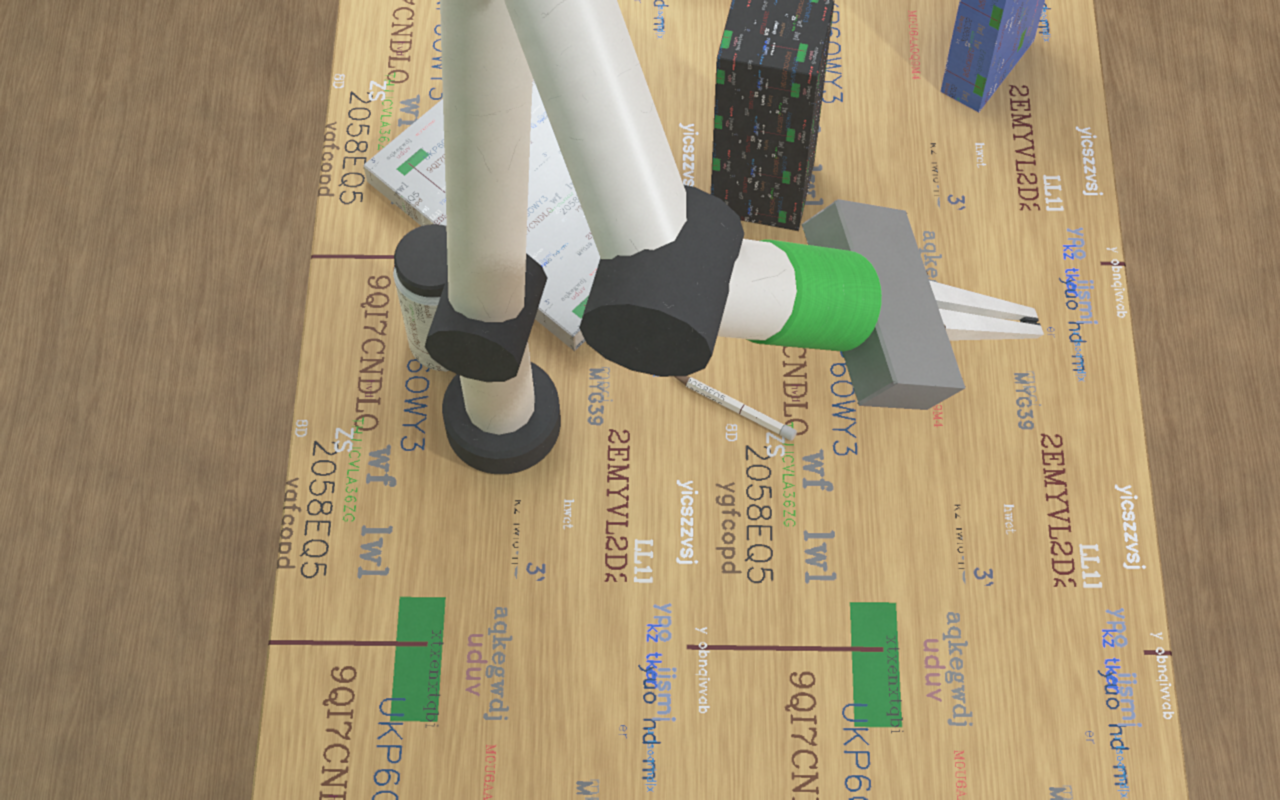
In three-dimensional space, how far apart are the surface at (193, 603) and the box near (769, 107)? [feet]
Roughly 3.6 ft in a straight line.
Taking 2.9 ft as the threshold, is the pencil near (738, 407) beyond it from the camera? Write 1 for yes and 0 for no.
1
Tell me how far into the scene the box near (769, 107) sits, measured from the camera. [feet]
Around 4.7 ft.
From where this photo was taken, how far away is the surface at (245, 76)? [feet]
Depth: 8.4 ft.
